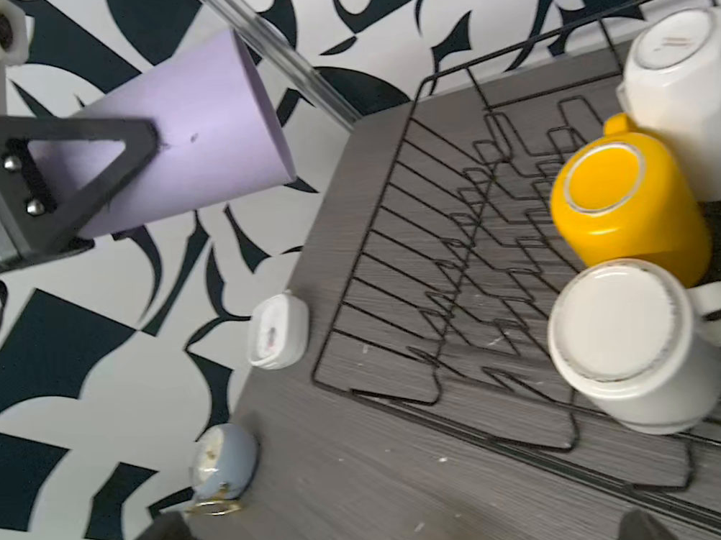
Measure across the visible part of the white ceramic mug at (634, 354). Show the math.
Actual size ~ 8.1 cm
Edge pixels: (601, 409), (679, 282)
Apparent size = sqrt((679 - 601)**2 + (409 - 282)**2) = 149 px
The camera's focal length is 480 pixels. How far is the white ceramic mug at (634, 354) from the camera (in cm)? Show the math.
Distance = focal length * actual size / apparent size = 480 * 8.1 / 149 = 26.1 cm
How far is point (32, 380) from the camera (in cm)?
62.4
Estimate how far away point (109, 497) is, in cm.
68.7
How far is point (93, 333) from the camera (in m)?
0.668
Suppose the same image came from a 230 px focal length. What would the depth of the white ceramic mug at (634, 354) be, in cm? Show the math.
Distance = focal length * actual size / apparent size = 230 * 8.1 / 149 = 12.5 cm
